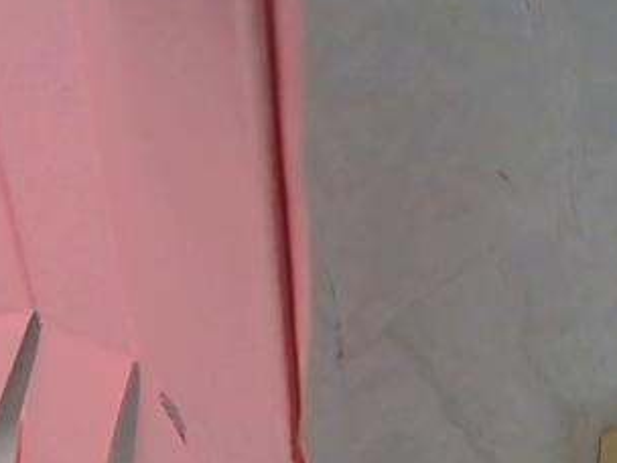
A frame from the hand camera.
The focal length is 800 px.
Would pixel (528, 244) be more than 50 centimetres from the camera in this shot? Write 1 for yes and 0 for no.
0

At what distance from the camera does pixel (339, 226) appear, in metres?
0.243 metres

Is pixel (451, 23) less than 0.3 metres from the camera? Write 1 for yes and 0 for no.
1

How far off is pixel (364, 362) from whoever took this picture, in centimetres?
24.4 centimetres

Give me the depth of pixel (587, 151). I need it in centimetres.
25.9 centimetres

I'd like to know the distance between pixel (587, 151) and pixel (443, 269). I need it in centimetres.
6.1 centimetres

